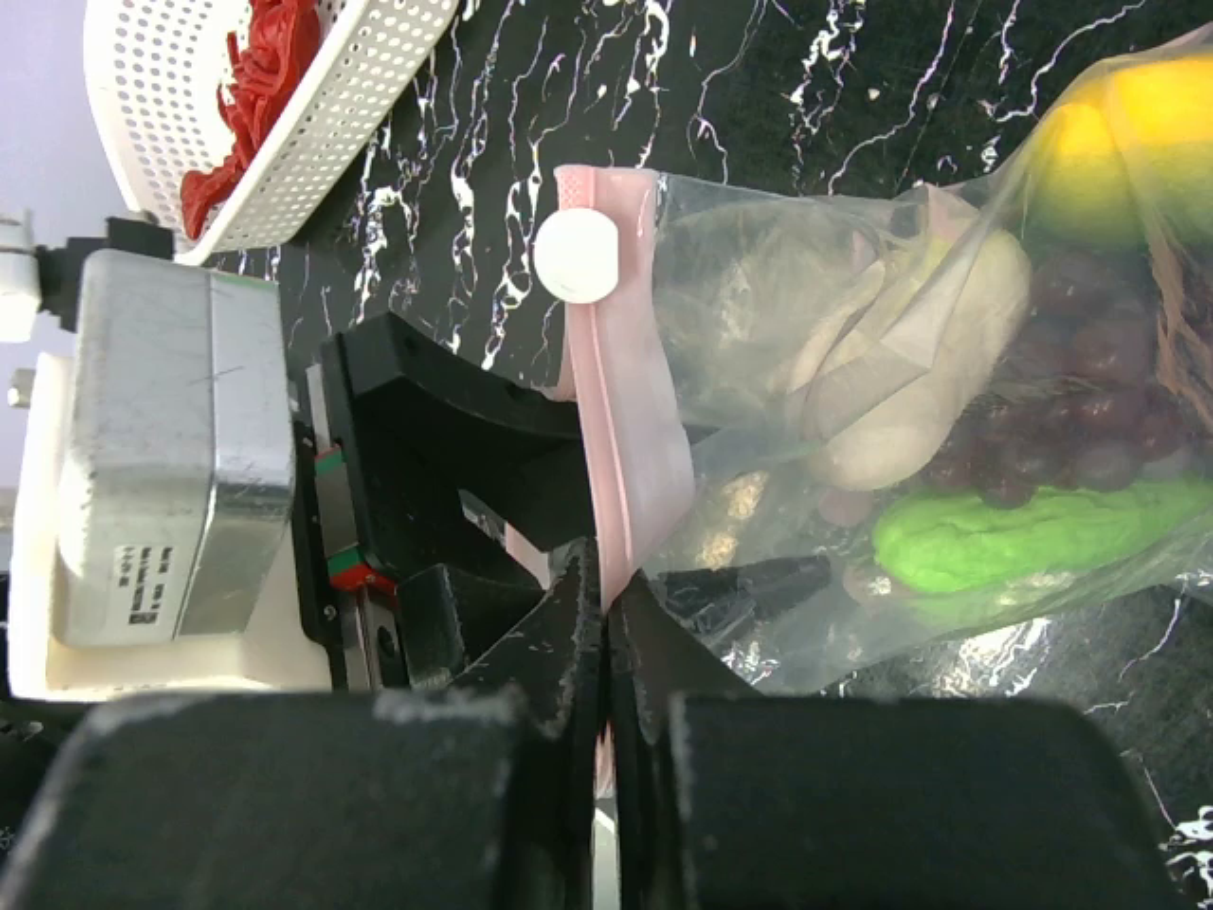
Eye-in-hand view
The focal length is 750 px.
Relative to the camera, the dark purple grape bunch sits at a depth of 11.5 inches.
